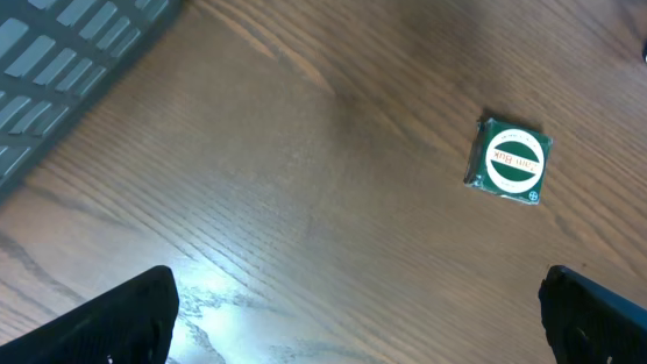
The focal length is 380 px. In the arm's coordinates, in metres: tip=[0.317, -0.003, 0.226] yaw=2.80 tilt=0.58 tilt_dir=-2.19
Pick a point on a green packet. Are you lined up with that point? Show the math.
Green packet: pixel (509, 156)
Spot straight below the gripper: (306, 221)
Error right in the image ≈ 0.174 m
Error up in the image ≈ 0.058 m
Image right, in the arm's axes = (cos(yaw), sin(yaw)) = (cos(2.80), sin(2.80)) = (-0.942, 0.335)
Image up, in the arm's axes = (-sin(yaw), cos(yaw)) = (-0.335, -0.942)
Move = error right × image right + error up × image up = 0.174 × (-0.942, 0.335) + 0.058 × (-0.335, -0.942) = (-0.183, 0.004) m
Target = tip + move = (0.317, -0.003) + (-0.183, 0.004) = (0.134, 0.001) m
Length of the move = √((-0.183)² + 0.004²) = 0.183 m
Lined up (within 0.02 m)? 0.183 ≥ 0.02, so no
